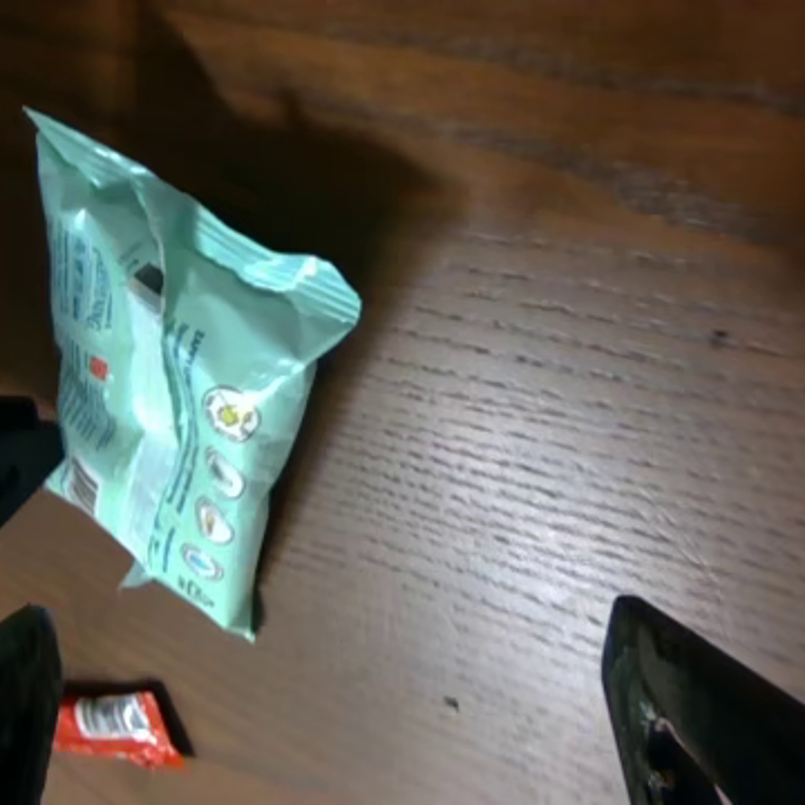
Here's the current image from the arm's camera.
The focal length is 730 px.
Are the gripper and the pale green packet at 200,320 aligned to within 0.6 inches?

No.

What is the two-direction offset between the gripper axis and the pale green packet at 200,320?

Left 2.4 centimetres, up 2.5 centimetres.

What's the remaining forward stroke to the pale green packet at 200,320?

6.7 centimetres.

